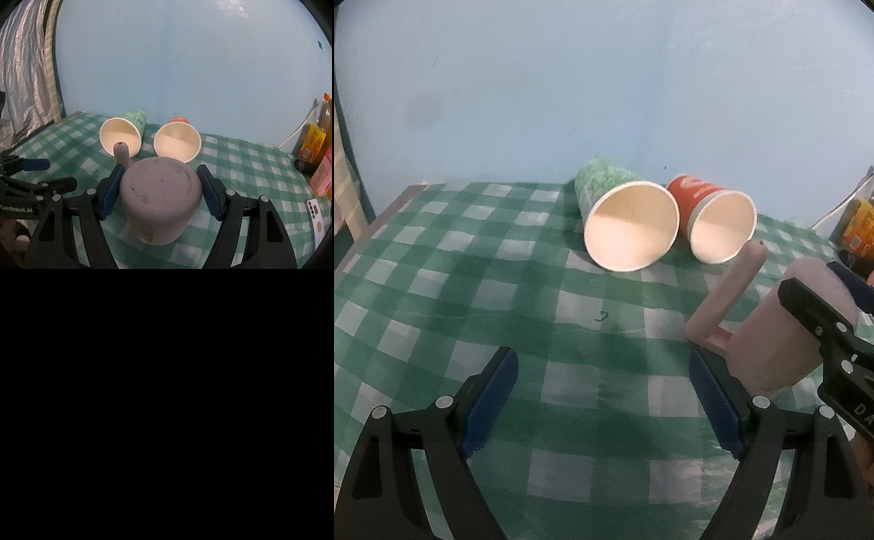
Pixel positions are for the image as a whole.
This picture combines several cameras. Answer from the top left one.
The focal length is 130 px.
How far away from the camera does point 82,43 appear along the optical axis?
0.323 m

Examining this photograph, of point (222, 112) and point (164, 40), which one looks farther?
point (222, 112)

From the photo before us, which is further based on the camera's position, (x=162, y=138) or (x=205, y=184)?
(x=162, y=138)

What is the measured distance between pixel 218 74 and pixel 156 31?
20.2 centimetres

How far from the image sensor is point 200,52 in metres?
0.264

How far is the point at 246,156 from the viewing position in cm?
28.1

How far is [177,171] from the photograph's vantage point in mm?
102

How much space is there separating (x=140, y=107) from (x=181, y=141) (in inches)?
7.13

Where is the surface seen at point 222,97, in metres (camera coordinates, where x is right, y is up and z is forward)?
(0.163, 0.097, 0.304)

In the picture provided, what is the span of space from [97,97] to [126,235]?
1.428ft

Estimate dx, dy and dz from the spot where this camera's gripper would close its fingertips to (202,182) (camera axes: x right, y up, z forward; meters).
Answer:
(0.033, -0.004, -0.032)

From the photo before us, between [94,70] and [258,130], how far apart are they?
1.887 ft

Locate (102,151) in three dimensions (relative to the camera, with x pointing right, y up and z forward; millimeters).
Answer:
(-130, -39, 258)

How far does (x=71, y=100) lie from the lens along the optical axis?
18.07 inches

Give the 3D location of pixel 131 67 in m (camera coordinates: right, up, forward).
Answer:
(-0.086, 0.197, 0.330)

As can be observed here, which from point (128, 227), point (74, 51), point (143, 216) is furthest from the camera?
point (74, 51)

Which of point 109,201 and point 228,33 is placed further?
point 228,33

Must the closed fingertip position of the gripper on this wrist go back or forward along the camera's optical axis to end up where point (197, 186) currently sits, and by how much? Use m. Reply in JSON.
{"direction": "back", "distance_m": 0.037}

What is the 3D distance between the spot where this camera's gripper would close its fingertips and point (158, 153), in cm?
11.6

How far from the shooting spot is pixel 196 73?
0.968ft

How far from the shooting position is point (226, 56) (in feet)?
0.815

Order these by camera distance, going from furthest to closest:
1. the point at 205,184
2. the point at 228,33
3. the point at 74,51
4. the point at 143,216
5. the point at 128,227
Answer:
the point at 74,51 → the point at 228,33 → the point at 128,227 → the point at 205,184 → the point at 143,216

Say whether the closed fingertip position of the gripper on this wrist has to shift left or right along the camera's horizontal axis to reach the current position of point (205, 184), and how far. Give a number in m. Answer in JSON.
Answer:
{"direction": "right", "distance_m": 0.034}

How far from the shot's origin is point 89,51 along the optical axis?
332 mm

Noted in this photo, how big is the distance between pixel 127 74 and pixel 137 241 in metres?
0.396

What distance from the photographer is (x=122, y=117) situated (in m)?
0.230

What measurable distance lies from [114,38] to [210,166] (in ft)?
1.447
